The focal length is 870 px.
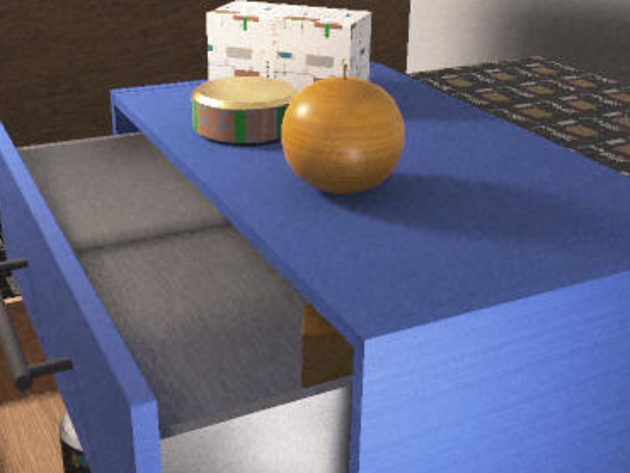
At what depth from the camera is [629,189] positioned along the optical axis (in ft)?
1.99

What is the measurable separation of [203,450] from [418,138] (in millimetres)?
356

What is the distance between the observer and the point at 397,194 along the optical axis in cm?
59.2

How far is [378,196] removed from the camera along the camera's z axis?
0.59 m

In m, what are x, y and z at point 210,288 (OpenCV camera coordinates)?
(-0.091, 0.045, 0.766)

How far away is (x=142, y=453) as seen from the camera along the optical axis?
1.339 ft

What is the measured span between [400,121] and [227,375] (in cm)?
22.8

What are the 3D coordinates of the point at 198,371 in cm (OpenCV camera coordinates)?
(-8.6, 10.0, 65.0)

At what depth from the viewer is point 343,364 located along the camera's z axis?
24.63 inches

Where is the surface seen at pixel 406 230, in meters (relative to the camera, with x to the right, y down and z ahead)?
(0.057, -0.004, 0.539)

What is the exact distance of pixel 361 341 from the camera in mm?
426

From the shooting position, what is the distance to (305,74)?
73.5 centimetres

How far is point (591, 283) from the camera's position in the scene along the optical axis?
0.48 metres

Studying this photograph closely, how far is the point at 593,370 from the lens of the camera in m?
0.52
